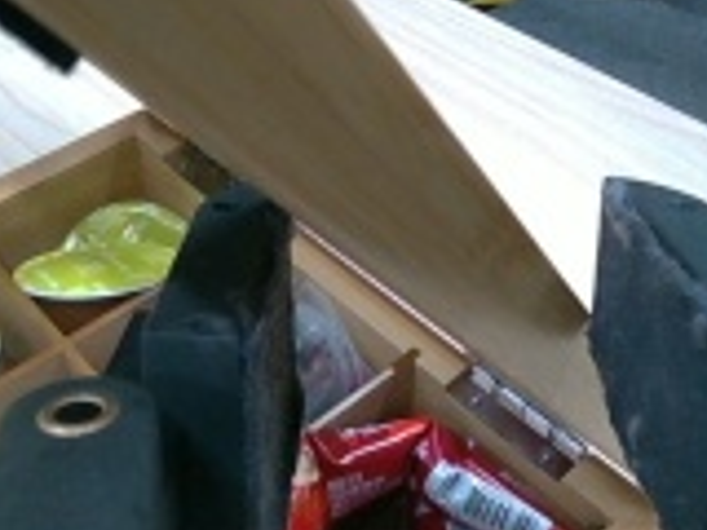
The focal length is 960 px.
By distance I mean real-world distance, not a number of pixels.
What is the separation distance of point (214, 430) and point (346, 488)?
0.175 meters

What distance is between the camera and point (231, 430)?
0.073m

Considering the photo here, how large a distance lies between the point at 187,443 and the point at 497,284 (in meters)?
0.036

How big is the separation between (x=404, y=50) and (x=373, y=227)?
1.463 ft

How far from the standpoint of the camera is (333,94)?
0.064m

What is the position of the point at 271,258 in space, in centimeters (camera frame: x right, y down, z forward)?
(-0.7, -0.1, 8.6)

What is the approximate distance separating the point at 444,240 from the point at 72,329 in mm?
221

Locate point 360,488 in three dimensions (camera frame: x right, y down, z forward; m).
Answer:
(0.002, 0.055, 0.244)

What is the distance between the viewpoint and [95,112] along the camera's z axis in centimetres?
47.2

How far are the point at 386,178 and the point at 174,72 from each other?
0.076 ft

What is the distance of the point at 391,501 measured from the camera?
256 millimetres

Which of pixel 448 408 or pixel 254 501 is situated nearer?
pixel 254 501

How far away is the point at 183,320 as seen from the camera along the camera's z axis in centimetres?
7.3

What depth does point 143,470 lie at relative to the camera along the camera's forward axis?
0.062 meters

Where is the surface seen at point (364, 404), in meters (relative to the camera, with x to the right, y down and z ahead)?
(0.003, 0.036, 0.257)

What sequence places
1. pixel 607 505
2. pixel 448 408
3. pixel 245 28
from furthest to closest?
1. pixel 448 408
2. pixel 607 505
3. pixel 245 28

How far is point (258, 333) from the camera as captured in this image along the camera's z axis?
0.075m

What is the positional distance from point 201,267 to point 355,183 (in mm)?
18

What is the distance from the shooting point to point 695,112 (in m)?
1.513

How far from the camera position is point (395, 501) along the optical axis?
25.7cm

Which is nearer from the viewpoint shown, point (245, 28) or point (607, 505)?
point (245, 28)

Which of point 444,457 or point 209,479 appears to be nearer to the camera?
point 209,479

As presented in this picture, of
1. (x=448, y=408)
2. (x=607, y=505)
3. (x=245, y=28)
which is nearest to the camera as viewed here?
(x=245, y=28)
